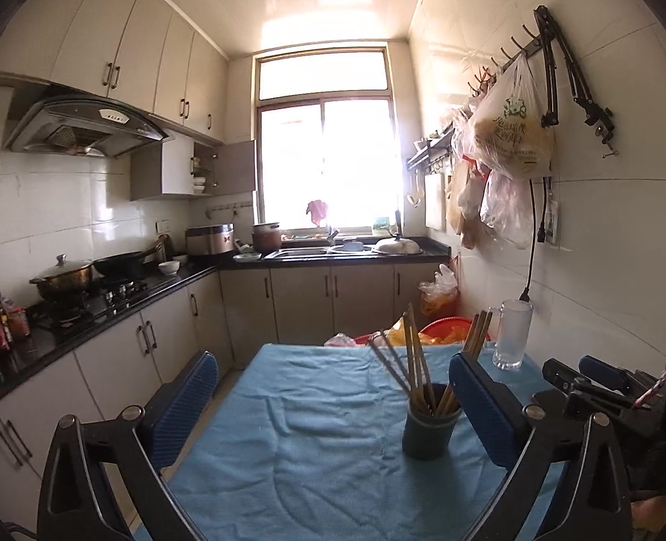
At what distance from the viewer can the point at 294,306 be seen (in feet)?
5.53

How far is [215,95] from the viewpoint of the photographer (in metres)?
1.73

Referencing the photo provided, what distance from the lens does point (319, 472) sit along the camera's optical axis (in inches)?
12.67

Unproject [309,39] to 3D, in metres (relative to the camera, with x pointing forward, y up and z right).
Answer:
(1.709, 1.956, -0.198)

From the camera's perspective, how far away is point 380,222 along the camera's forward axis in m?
2.11

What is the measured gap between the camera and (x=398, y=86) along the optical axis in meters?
1.82

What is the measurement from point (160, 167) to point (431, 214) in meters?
1.79

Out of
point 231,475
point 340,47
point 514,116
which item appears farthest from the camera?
point 340,47

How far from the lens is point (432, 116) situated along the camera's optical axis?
5.129 feet

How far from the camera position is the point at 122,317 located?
826 mm

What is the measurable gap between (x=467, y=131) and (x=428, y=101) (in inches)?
50.03

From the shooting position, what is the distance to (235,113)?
6.416 feet

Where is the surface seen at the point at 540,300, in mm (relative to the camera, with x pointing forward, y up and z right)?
(654, -89, 628)

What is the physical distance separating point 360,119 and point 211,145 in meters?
1.25

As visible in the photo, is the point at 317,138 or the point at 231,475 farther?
the point at 317,138

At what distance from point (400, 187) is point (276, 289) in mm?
1173

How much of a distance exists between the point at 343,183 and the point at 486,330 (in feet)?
6.48

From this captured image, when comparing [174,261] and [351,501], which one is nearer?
[351,501]

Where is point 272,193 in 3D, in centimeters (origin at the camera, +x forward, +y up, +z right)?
(221.6, 65.1, -51.1)

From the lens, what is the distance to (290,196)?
221.2 centimetres

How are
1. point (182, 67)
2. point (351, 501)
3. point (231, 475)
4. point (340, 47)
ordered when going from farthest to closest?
point (340, 47)
point (182, 67)
point (231, 475)
point (351, 501)

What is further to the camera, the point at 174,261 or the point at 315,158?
the point at 315,158

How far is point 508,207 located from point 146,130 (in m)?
1.56
